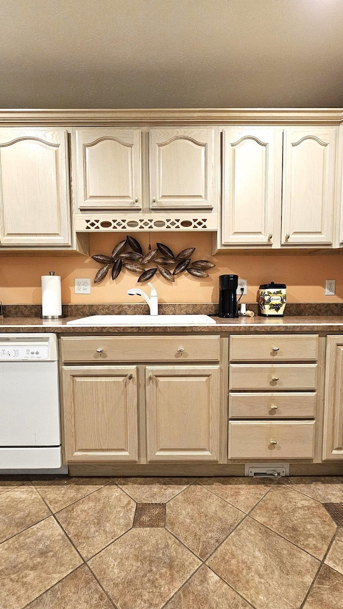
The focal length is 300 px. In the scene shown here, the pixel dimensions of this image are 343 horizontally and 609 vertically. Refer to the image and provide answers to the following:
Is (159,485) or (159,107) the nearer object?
(159,485)

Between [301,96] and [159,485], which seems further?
[301,96]

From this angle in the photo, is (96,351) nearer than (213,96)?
Yes

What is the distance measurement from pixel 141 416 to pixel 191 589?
0.81 m

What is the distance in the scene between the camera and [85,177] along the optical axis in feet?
6.38

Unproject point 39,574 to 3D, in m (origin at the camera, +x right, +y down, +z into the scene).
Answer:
(-0.54, 1.11, 1.20)

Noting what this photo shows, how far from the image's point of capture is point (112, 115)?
191 cm

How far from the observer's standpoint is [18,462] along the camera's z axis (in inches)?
70.0

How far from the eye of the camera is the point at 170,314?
227 cm

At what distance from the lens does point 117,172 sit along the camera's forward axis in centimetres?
193

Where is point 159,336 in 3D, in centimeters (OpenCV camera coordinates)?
(-7, 19, 172)

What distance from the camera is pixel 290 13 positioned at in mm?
1514

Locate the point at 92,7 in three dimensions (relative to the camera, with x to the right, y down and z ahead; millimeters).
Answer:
(-383, -1449, 1489)

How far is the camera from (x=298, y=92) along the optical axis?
2061 mm

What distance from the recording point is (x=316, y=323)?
1.72 m

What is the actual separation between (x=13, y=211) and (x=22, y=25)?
3.14 feet

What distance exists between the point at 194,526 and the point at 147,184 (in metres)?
1.97

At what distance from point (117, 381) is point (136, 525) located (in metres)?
0.72

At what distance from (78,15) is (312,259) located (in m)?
2.05

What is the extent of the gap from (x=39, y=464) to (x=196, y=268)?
168cm

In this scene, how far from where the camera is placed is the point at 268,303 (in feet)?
6.78
